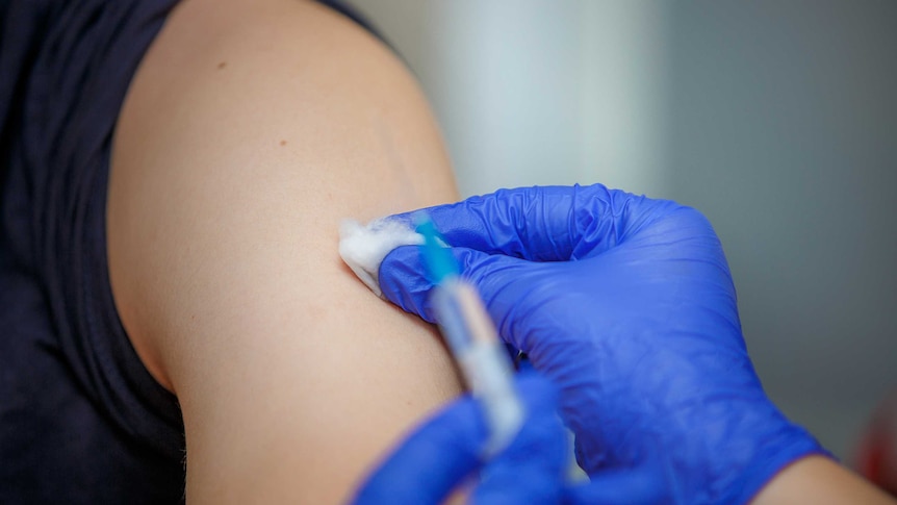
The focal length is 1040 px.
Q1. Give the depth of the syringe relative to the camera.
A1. 256 millimeters, roughly.

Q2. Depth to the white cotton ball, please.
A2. It's 341 millimeters away.

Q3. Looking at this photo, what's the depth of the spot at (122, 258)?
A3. The spot at (122, 258) sits about 372 millimeters away.

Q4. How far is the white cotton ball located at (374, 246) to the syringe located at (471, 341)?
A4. Looks like 93 millimeters.

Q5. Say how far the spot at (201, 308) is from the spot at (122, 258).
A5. Around 51 millimeters, point to point.

